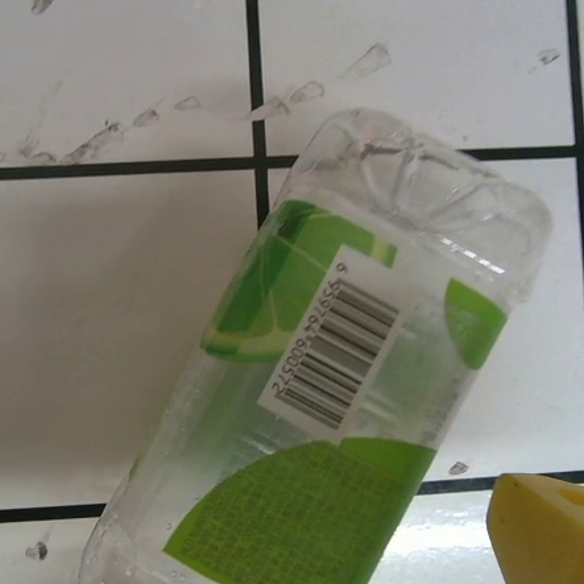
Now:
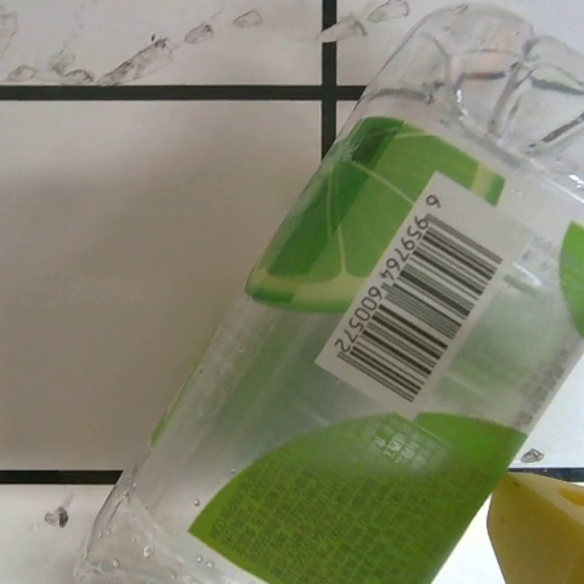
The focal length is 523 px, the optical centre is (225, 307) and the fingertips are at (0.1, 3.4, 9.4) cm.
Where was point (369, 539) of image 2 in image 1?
[312, 545]
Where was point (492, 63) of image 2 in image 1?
[381, 158]
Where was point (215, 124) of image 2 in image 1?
[165, 193]
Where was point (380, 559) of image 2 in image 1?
[322, 561]
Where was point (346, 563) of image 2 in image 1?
[294, 567]
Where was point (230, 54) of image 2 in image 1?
[173, 134]
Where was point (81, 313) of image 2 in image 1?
[56, 362]
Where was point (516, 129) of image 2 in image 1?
[403, 209]
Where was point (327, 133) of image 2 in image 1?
[261, 199]
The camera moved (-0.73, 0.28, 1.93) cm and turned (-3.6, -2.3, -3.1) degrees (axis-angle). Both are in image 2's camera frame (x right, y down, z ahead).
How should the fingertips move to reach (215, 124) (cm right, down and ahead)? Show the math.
In image 1: (165, 193)
Lens distortion: small
With the camera's turn undone = (165, 193) rotated by (3.6, 2.3, 3.1) degrees = (193, 156)
Parallax in y = 156 − 124 = 32 px
Pixels from centre = 156 − 307 = -151 px
Depth = (focal length × move down − pixels from centre × move ahead) / parallax = (523 × 0.28 − (-151) × 1.93) / 32 = (146.44 − (-291.43)) / 32 = 437.87 / 32 = 13.7 cm
Right of the camera = (x − centre x) × depth / focal length = (215 − 225) × 13.7 / 523 = -0.3 cm
Down from the camera = (y − centre y) × depth / focal length = (124 − 307) × 13.7 / 523 = -4.8 cm
From the fingertips = (right, down, depth) − fingertips = (-0.3, -4.8, 13.7) − (0.1, 3.4, 9.4) = (-0.4, -8.2, 4.3) cm
Between the fingers? no
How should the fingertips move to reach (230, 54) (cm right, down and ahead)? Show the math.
In image 1: (173, 134)
Lens distortion: small
With the camera's turn undone = (173, 134) rotated by (3.6, 2.3, 3.1) degrees = (204, 95)
Parallax in y = 95 − 54 = 41 px
Pixels from centre = 95 − 307 = -212 px
Depth = (focal length × move down − pixels from centre × move ahead) / parallax = (523 × 0.28 − (-212) × 1.93) / 41 = (146.44 − (-409.16)) / 41 = 555.6 / 41 = 13.6 cm
Right of the camera = (x − centre x) × depth / focal length = (230 − 225) × 13.6 / 523 = 0.1 cm
Down from the camera = (y − centre y) × depth / focal length = (54 − 307) × 13.6 / 523 = -6.6 cm
From the fingertips = (right, down, depth) − fingertips = (0.1, -6.6, 13.6) − (0.1, 3.4, 9.4) = (0.0, -10.0, 4.2) cm
Between the fingers? no
